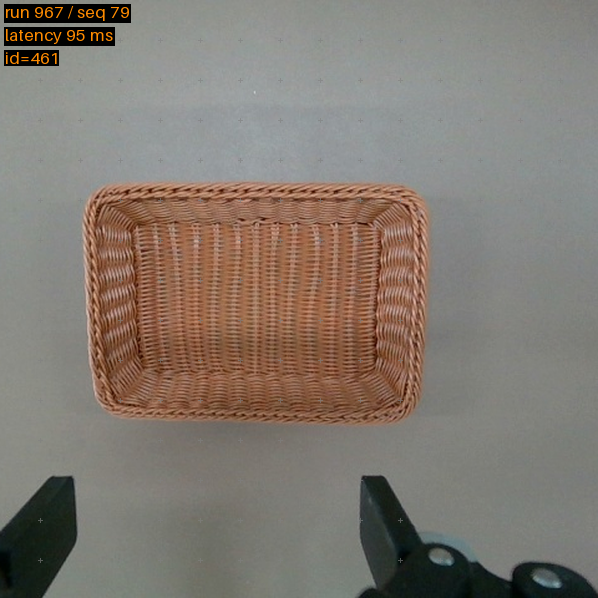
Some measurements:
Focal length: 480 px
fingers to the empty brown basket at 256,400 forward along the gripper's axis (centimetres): 37
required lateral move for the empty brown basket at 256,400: right
